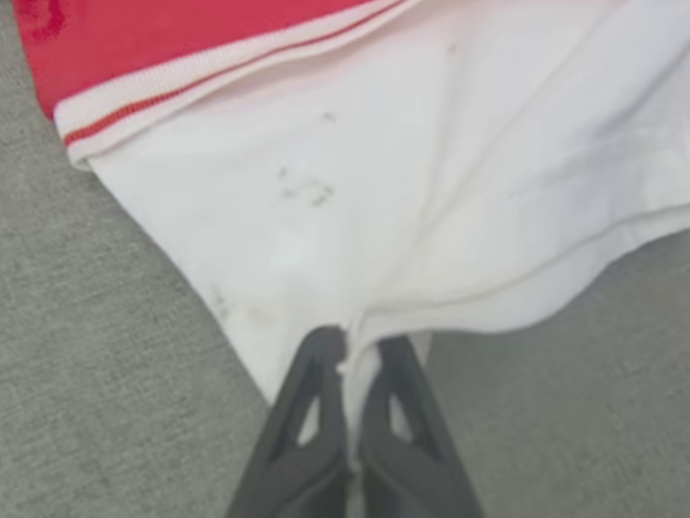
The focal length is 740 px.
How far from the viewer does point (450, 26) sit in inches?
7.09

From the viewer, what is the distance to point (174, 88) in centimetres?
18.1

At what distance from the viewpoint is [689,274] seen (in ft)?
0.584

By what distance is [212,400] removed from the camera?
16.3 centimetres

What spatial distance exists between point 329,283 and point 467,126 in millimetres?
49

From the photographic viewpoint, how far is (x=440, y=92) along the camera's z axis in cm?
17.1

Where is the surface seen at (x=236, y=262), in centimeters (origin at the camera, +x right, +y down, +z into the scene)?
(-2.3, 0.1, 16.1)

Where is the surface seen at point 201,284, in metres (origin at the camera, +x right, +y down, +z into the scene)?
(-0.031, 0.006, 0.164)

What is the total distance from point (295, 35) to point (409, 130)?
0.042 metres

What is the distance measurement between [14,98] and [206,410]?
94 mm

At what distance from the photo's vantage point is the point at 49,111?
185mm

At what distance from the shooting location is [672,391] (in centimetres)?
16.9

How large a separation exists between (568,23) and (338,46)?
2.13 inches

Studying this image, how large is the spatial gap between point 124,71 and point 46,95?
0.78 inches

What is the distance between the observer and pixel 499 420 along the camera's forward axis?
16.4 centimetres

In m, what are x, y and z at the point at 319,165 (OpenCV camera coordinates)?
(-0.005, -0.021, 0.167)

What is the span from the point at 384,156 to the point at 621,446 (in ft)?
0.279

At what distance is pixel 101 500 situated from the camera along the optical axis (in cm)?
15.5
